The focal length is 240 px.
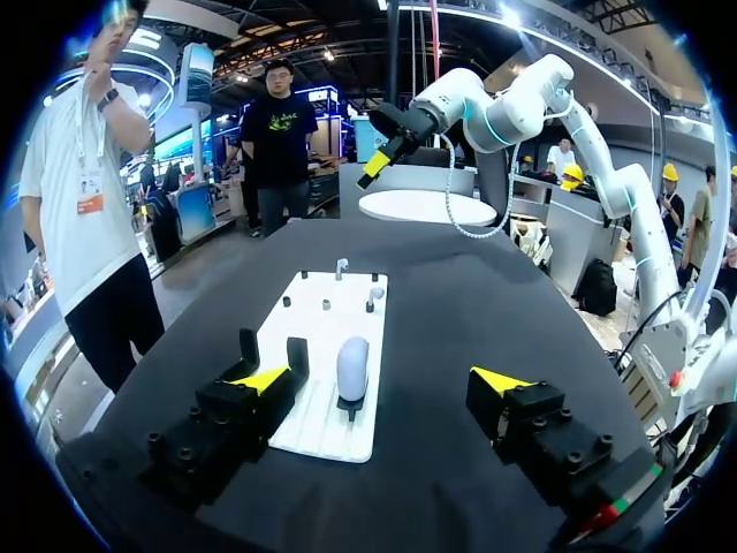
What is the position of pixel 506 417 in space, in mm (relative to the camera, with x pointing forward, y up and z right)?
(70, -50, 47)

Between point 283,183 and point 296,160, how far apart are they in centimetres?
17.1

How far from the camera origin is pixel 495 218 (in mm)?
1020

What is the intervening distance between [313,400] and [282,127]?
1.55 m

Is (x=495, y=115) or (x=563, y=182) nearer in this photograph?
(x=495, y=115)

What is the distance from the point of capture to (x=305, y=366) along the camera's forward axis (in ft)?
0.70

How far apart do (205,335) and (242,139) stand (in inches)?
58.95

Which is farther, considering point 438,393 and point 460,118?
point 460,118

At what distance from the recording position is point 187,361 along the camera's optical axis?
0.22 metres

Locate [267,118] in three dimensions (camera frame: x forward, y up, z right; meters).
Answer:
(1.124, 1.008, -0.688)

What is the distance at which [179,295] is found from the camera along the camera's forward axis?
1.55 metres

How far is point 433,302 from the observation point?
34.8cm

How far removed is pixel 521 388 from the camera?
0.07 m

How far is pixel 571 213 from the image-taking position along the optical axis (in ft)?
4.80

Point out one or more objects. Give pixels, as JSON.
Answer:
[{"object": "white board", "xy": [311, 347]}]

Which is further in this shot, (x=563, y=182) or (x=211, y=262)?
(x=211, y=262)

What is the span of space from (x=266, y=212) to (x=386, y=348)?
149.8cm

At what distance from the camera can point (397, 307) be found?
0.34 metres
